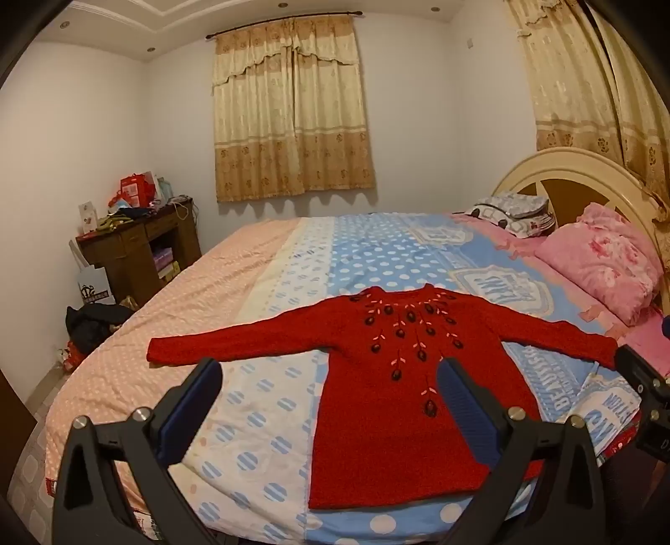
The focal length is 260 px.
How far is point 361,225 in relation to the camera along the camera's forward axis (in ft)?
4.34

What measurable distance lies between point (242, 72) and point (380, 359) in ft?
8.62

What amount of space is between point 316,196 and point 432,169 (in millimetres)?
1141

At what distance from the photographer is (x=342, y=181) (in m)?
2.17

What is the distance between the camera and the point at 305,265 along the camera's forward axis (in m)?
0.85

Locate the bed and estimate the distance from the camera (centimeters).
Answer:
[277, 268], 84.1 centimeters

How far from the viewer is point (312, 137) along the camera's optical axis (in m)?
2.00

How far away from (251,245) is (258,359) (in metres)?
0.76

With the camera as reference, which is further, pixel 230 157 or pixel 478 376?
pixel 230 157

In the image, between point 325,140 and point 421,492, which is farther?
point 325,140

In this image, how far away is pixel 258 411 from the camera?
35.0cm

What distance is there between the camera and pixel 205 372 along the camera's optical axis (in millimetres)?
91

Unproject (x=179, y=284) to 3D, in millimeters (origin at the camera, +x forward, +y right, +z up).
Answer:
(785, -511, 7)

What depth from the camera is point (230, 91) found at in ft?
5.83

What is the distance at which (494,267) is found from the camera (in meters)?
0.73

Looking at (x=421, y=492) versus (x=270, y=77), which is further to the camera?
(x=270, y=77)

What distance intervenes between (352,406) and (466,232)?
111.5 centimetres

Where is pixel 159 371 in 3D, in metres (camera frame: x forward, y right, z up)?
(0.407, -0.331, -0.167)
